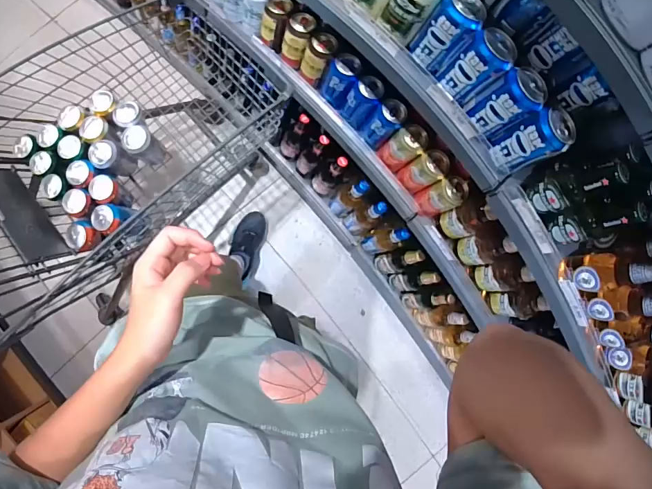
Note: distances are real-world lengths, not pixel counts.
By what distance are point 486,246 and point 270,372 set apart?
0.644m

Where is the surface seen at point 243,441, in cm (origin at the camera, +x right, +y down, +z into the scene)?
(-5.7, 14.6, 28.7)

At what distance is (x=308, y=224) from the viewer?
1.506 m

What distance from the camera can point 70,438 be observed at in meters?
0.300

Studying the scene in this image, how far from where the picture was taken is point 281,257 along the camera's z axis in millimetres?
1461

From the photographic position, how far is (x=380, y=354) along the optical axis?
1.505 meters

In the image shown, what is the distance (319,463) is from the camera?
0.292 m

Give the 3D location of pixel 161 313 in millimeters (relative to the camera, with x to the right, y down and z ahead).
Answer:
(-134, 55, 327)

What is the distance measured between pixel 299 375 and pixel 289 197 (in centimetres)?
115.1

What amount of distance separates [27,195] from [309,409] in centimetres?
79.9

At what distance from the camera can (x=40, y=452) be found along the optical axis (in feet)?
0.948

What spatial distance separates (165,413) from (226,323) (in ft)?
0.793

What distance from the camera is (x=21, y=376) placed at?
1.143 meters

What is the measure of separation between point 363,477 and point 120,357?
0.225 meters

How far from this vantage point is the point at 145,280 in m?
0.338

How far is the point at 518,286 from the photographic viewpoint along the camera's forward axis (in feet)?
2.736

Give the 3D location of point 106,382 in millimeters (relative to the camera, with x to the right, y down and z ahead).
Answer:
(-188, 117, 318)
